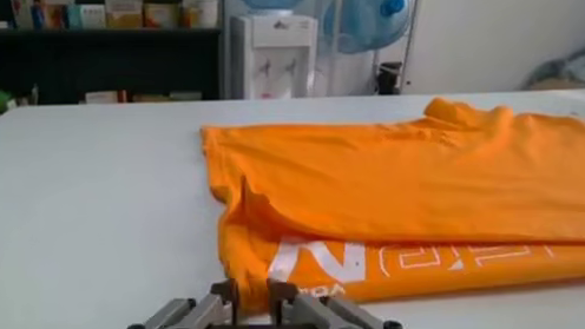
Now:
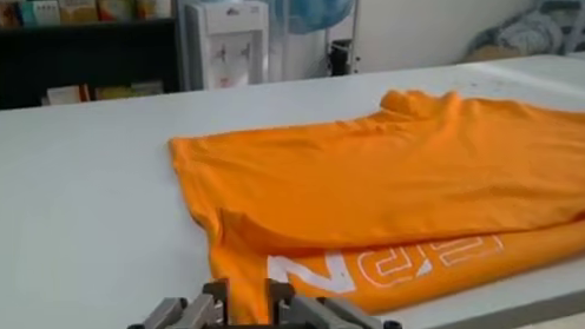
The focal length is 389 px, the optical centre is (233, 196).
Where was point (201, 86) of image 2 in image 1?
[241, 97]
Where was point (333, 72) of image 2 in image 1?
[380, 93]
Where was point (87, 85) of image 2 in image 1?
[126, 91]
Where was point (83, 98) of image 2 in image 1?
[120, 100]
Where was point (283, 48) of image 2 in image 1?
[330, 67]
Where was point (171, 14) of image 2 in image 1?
[217, 25]
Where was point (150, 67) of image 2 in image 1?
[190, 78]
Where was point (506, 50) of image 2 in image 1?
[573, 83]
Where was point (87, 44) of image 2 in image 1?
[130, 50]
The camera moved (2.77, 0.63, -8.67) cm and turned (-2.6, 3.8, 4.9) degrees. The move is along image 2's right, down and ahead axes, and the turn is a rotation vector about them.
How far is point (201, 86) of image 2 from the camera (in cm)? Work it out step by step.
In image 1: (241, 97)
Lens distortion: small
With the camera's turn undone = (241, 97) rotated by (2.6, -3.8, -4.9) degrees = (206, 79)
Shift in y = 79 − 86 = -7 px, too small to triangulate
Estimated depth ≈ 168.6 cm
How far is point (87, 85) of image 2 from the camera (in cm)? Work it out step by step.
In image 1: (126, 91)
Lens distortion: small
With the camera's turn undone = (126, 91) rotated by (2.6, -3.8, -4.9) degrees = (86, 80)
Shift in y = 80 − 85 = -5 px, too small to triangulate
Estimated depth ≈ 185.3 cm
